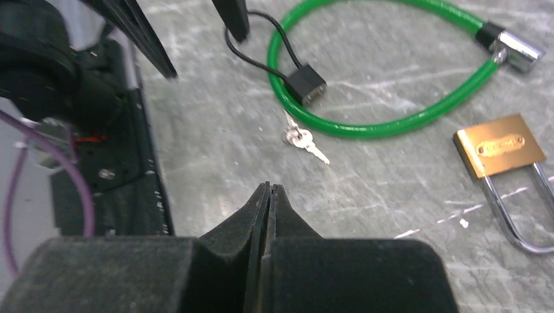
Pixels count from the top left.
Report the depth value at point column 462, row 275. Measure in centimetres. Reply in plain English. Point column 462, row 275 appears at a camera distance of 23.3 centimeters.
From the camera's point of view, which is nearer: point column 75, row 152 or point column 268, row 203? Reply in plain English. In the comparison between point column 75, row 152 and point column 268, row 203, the closer to the camera is point column 268, row 203.
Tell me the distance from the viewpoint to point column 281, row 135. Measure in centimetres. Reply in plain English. From where the picture was taken, point column 281, row 135 is about 29.7 centimeters away.
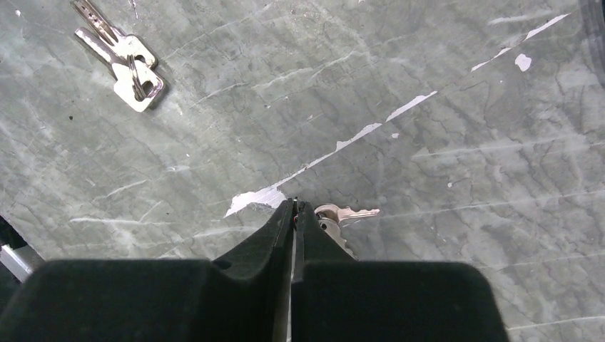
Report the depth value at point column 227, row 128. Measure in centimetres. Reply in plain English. Point column 227, row 128 appears at a camera distance of 14.4 centimeters.
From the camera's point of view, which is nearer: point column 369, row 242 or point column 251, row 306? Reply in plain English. In the comparison between point column 369, row 242 and point column 251, row 306, the closer to the camera is point column 251, row 306.
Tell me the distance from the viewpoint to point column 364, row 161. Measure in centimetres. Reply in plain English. From where the picture was taken, point column 364, row 161 is about 14.6 centimeters away.
